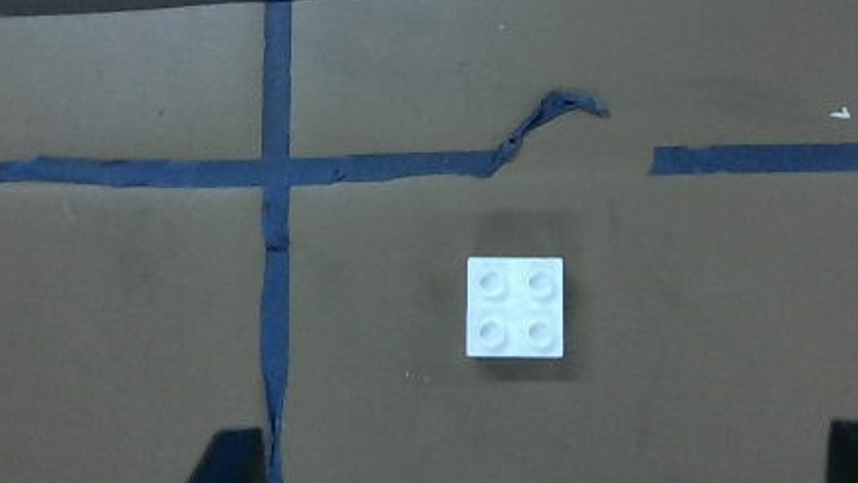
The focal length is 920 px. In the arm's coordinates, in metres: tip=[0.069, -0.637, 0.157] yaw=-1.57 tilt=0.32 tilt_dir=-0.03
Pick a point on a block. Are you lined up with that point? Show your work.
Block: at (512, 291)
Spot straight below the gripper: (508, 377)
Gap right in the picture ≈ 0.001 m
Gap up in the picture ≈ 0.028 m
Picture right, in the arm's axes = (cos(yaw), sin(yaw)) = (cos(-1.57), sin(-1.57)) = (0.001, -1.000)
Picture up, in the arm's axes = (-sin(yaw), cos(yaw)) = (1.000, 0.001)
Move = gap right × picture right + gap up × picture up = 0.001 × (0.001, -1.000) + 0.028 × (1.000, 0.001) = (0.028, -0.001) m
New position = tip + move = (0.069, -0.637) + (0.028, -0.001) = (0.097, -0.638) m
Distance to move = √(0.028² + (-0.001)²) = 0.028 m
Lined up (within 0.02 m)? 0.028 ≥ 0.02, so no
